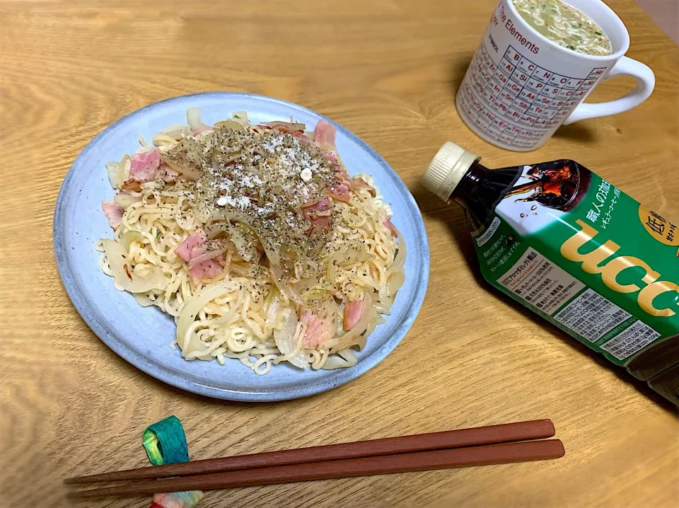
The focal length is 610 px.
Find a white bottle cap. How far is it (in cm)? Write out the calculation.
Position in the image: (447, 170)
Edges: (431, 191), (462, 148)
Size in the image = √((462 − 431)² + (191 − 148)²) = 53 px
Real size ≈ 3.0 cm
Depth = focal length × real size ÷ size in the image = 610 × 3.0 ÷ 53 = 34.5 cm
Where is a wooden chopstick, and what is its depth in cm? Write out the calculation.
Position in the image: (344, 468)
Edges: (72, 496), (564, 450)
Size in the image = √((564 − 72)² + (496 − 450)²) = 494 px
Real size ≈ 23.6 cm
Depth = focal length × real size ÷ size in the image = 610 × 23.6 ÷ 494 = 29.1 cm
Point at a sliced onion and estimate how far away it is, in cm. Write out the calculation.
Position in the image: (199, 306)
Edges: (177, 342), (228, 280)
Size in the image = √((228 − 177)² + (342 − 280)²) = 80 px
Real size ≈ 4.0 cm
Depth = focal length × real size ÷ size in the image = 610 × 4.0 ÷ 80 = 30.5 cm
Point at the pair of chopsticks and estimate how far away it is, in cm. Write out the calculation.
Position in the image: (340, 458)
Edges: (68, 483), (559, 441)
Size in the image = √((559 − 68)² + (483 − 441)²) = 493 px
Real size ≈ 23.7 cm
Depth = focal length × real size ÷ size in the image = 610 × 23.7 ÷ 493 = 29.3 cm
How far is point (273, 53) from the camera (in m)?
0.460
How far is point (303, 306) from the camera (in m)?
0.316
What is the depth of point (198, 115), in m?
0.364
